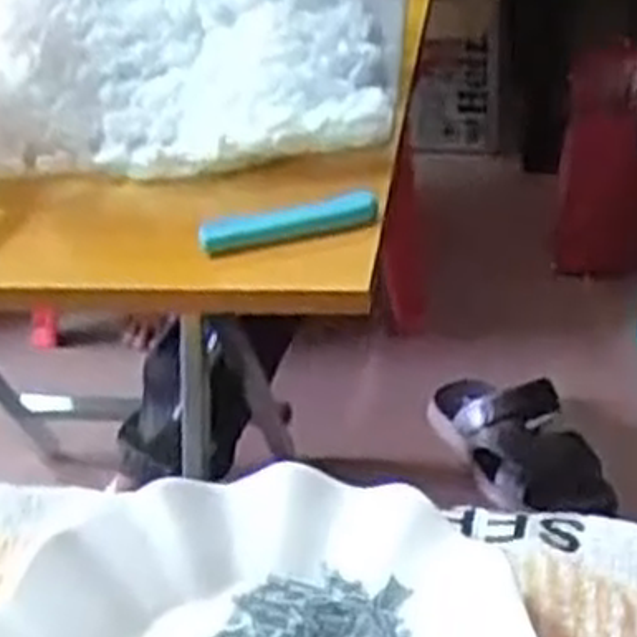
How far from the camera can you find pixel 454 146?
1939 mm

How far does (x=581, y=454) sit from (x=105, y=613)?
0.861m

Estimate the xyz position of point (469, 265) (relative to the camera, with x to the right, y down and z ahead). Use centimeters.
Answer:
(19.7, -6.9, 161.6)

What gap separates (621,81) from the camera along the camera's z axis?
144.5 cm

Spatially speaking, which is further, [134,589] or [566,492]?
[566,492]

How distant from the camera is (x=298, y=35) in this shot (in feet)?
2.741

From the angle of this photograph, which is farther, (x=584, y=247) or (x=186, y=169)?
(x=584, y=247)

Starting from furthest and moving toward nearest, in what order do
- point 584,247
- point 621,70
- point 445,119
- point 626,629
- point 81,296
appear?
point 445,119
point 584,247
point 621,70
point 81,296
point 626,629

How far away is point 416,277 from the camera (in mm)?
1608

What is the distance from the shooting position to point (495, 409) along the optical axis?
123.2cm

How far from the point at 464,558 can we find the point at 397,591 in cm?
2.8

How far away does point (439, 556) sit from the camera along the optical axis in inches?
17.18

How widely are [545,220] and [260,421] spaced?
1.729 feet

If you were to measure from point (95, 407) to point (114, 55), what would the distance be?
0.533 m

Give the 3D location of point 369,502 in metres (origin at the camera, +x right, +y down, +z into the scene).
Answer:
(0.019, 0.069, 0.459)

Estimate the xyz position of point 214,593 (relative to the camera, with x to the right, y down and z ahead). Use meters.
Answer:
(-0.038, 0.099, 0.440)

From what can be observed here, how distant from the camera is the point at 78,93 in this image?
822mm

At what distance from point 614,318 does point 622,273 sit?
0.219ft

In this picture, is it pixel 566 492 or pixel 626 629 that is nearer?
pixel 626 629

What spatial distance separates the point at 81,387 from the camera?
1.276m

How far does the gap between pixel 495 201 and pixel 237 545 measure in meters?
1.193

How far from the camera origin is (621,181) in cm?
150.9

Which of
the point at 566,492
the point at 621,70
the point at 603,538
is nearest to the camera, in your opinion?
the point at 603,538
